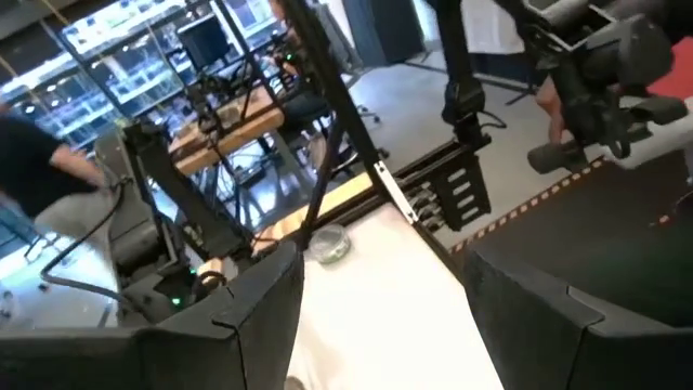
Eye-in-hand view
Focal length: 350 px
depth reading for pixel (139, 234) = 0.44 meters
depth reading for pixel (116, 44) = 3.62 meters
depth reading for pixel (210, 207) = 0.70 meters
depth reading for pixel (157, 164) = 0.63 meters
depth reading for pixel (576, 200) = 1.75 meters
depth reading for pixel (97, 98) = 3.79 meters
